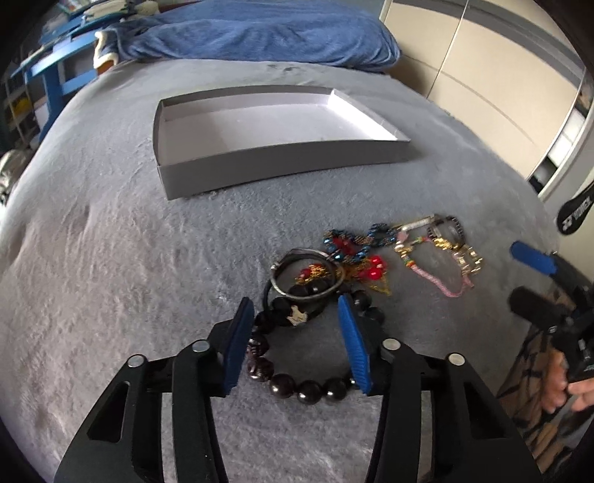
What is the distance between the camera and the spot at pixel (391,78)? No need to be exact. Tell me briefly.
Answer: Close to 84cm.
Camera-to-spot at pixel (332,198) range? No need to be exact. Tell me briefly.
Answer: Approximately 21cm.
Give the depth of the spot at pixel (252,103) relative to the camera. No need to be exact. Tell me briefly.
Answer: Approximately 30cm.
Give me the range from the camera to the grey box tray near (281,164). No need to be exact. Answer in a sentence.
Answer: It's roughly 20cm from the lens.
How far is the spot at pixel (391,78) away from the grey box tray near (281,164)? No need to be exact. Tell me briefly.
Answer: Looks like 109cm.
Camera distance of the spot at pixel (343,99)? No need to be exact. Tell me briefly.
Answer: Maybe 33cm.
